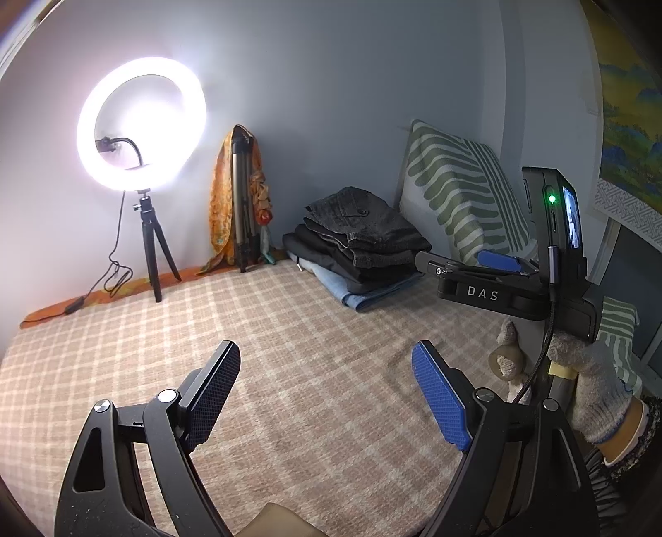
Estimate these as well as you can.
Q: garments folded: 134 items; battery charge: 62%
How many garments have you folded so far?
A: 134 items
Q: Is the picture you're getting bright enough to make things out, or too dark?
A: Bright enough
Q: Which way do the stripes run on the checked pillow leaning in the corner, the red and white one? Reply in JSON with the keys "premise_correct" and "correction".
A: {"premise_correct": false, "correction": "The pillow leaning in the corner is green and white with stripes, not red and white or checked."}
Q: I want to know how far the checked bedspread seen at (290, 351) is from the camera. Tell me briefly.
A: Depth: 32.9 cm.
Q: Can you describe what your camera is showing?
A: A gripper's two jaws reach over a checked bedspread with a lit ring light, a stack of folded dark clothes and a striped pillow by the wall, while a gloved hand holds another device on the right.
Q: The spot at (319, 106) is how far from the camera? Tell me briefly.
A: It's 48.8 cm away.
